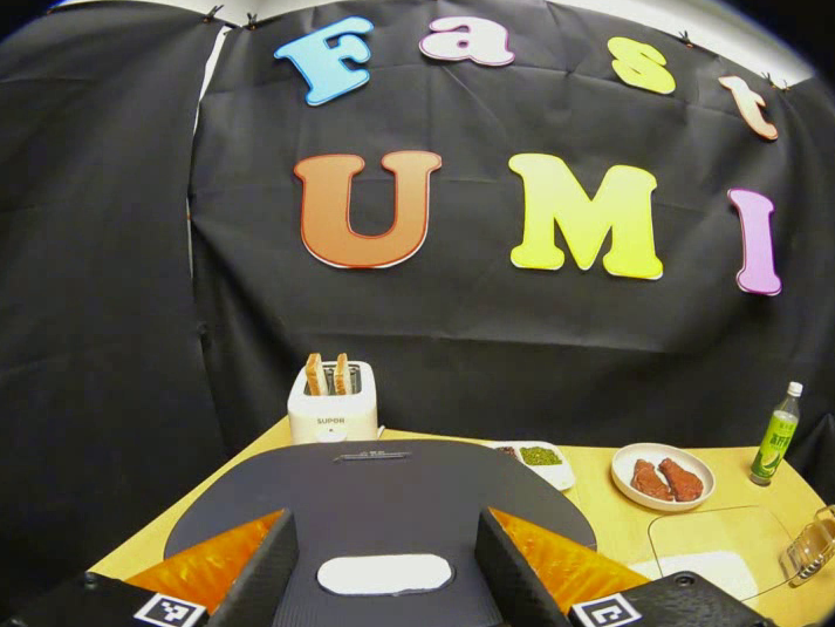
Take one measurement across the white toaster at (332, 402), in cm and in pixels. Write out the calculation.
Physical size ≈ 11.1 cm
Endpoints: (287, 406), (375, 399)
Size in pixels = √((375 − 287)² + (406 − 399)²) = 88 px
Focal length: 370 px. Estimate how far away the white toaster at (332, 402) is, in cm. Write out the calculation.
Distance from the camera = focal length × physical size ÷ size in pixels = 370 × 11.1 ÷ 88 = 46.7 cm
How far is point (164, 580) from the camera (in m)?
0.075
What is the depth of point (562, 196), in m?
0.654
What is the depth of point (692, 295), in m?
0.632
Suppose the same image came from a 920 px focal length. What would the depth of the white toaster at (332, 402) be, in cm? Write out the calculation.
Distance from the camera = focal length × physical size ÷ size in pixels = 920 × 11.1 ÷ 88 = 116.0 cm
